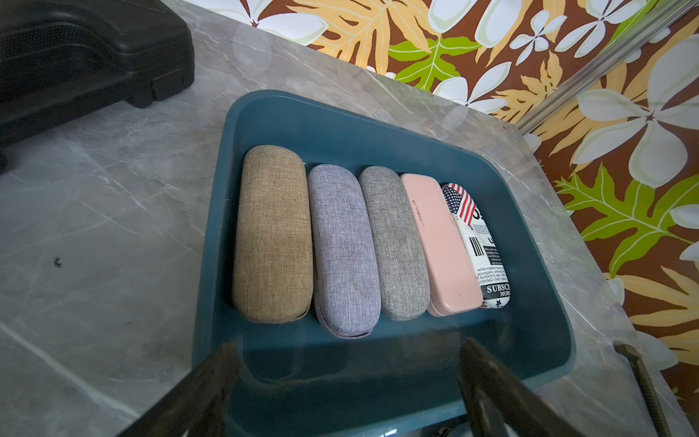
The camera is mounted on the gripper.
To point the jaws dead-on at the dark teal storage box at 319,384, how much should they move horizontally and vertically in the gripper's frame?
0.023 m to the left / 0.112 m down

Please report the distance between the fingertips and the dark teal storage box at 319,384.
0.126 m

